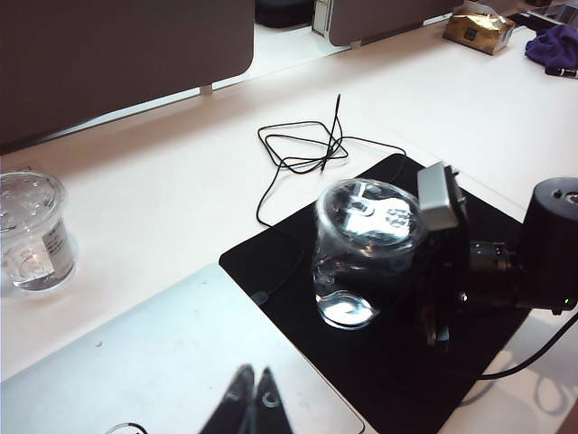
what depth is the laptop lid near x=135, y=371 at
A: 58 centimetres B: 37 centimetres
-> B: 37 centimetres
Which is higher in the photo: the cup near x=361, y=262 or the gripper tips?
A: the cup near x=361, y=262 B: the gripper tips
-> A: the cup near x=361, y=262
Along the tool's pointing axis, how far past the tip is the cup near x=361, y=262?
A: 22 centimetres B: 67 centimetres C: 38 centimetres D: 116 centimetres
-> A: 22 centimetres
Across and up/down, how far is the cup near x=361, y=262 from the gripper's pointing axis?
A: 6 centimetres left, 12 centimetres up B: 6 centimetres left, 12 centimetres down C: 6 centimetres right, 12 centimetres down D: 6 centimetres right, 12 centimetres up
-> C: 6 centimetres right, 12 centimetres down
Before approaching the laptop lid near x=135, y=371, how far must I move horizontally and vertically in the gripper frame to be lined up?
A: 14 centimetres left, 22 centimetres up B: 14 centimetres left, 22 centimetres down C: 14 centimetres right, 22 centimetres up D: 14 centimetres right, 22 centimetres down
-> B: 14 centimetres left, 22 centimetres down
